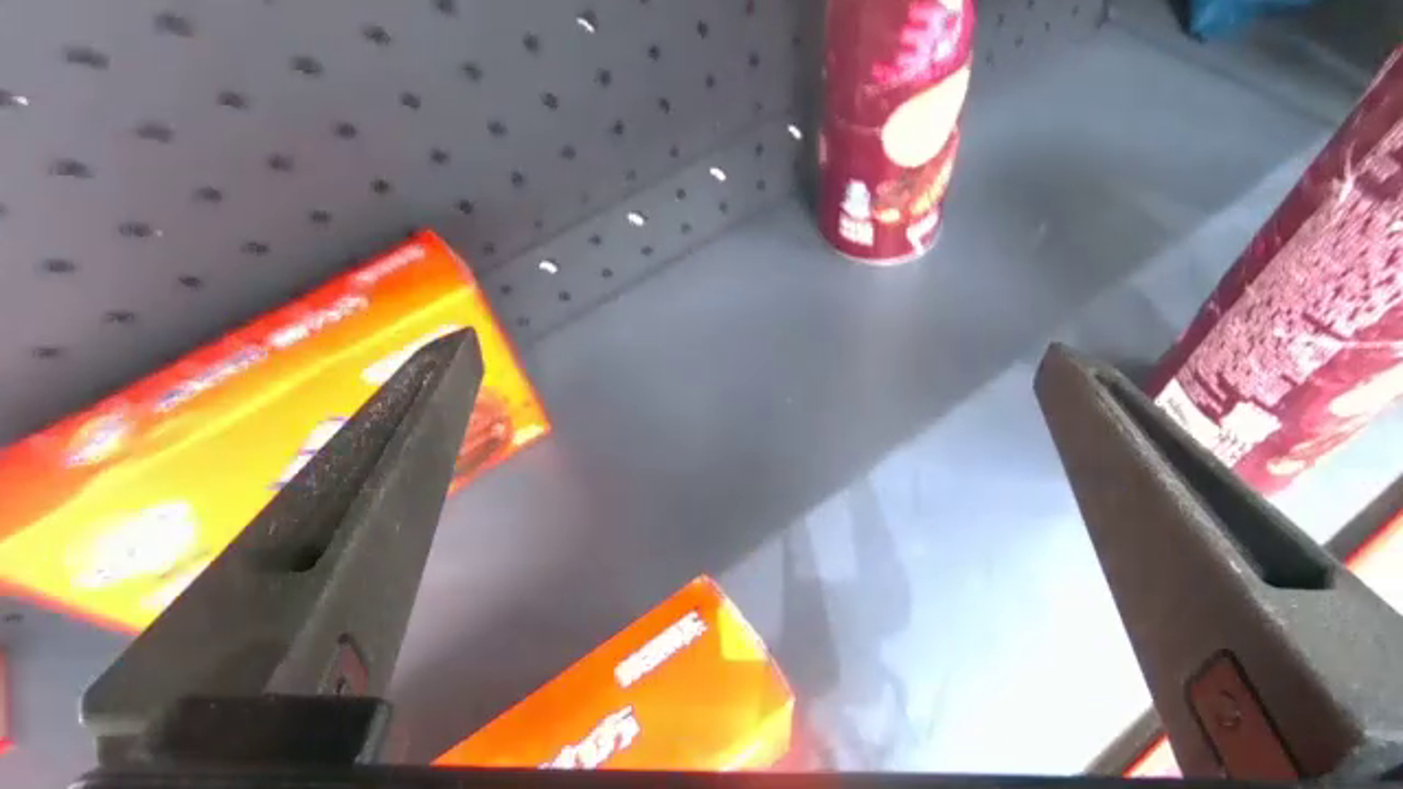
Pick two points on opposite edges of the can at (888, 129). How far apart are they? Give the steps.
Physical size: about 5.9 cm
Edge pixels: (824, 125), (957, 135)
Size in pixels = sqrt((957 - 824)^2 + (135 - 125)^2) = 133 px
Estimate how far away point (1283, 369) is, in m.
0.21
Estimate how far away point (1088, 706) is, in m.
0.25
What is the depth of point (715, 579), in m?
0.28
